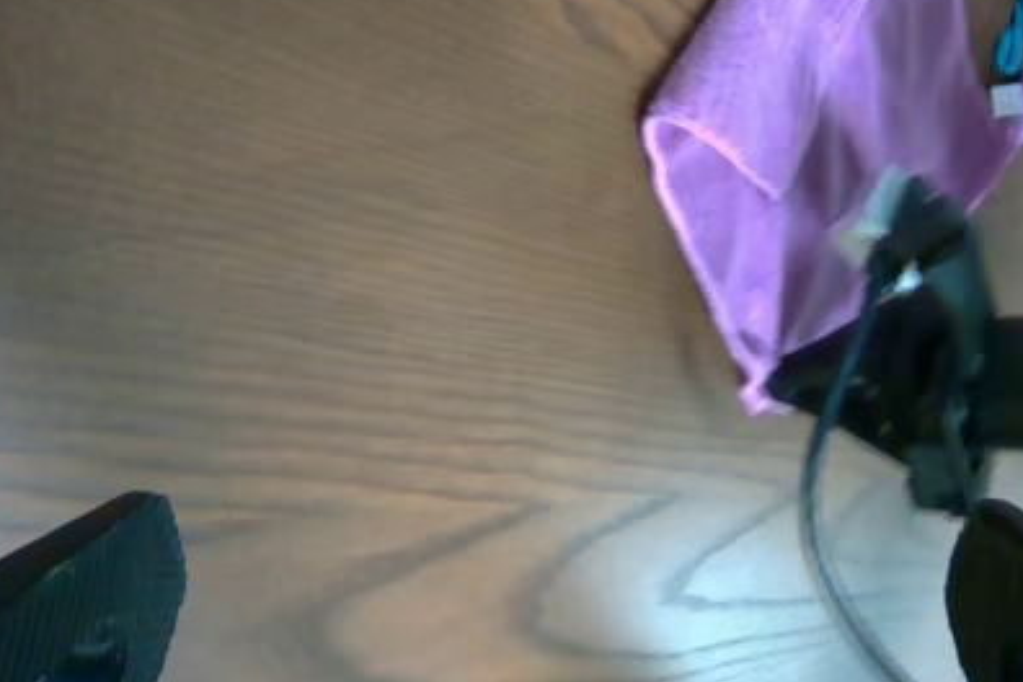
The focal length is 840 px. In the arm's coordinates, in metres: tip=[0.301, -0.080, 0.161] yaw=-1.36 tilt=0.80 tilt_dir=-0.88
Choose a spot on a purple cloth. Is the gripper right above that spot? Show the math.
Purple cloth: at (822, 89)
Where the gripper would land: (113, 310)
Error right in the picture ~ 0.327 m
Error up in the picture ~ 0.074 m
Picture right, in the arm's axes = (cos(yaw), sin(yaw)) = (cos(-1.36), sin(-1.36)) = (0.209, -0.978)
Picture up, in the arm's axes = (-sin(yaw), cos(yaw)) = (0.978, 0.209)
Move = error right * picture right + error up * picture up = 0.327 * (0.209, -0.978) + 0.074 * (0.978, 0.209) = (0.141, -0.304) m
Goal = tip + move = (0.301, -0.080) + (0.141, -0.304) = (0.442, -0.384) m
Length of the move = sqrt(0.141**2 + (-0.304)**2) = 0.335 m
Lined up (within 0.02 m)? 0.335 >= 0.02, so no
